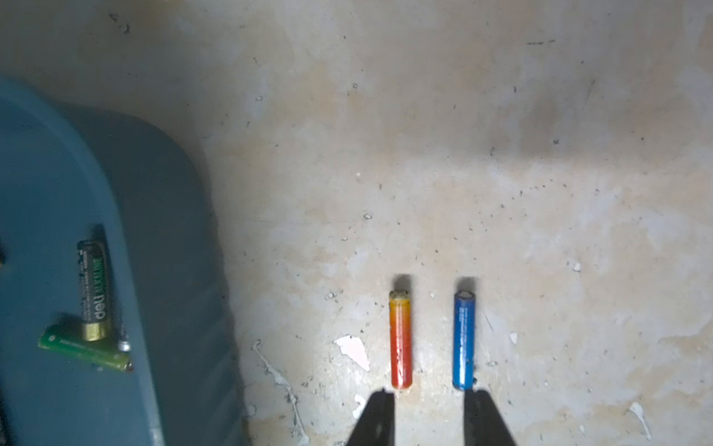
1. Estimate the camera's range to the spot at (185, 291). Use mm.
155 mm, roughly.
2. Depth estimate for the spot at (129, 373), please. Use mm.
I'd say 209 mm.
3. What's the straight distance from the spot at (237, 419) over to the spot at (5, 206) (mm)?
approx 143 mm
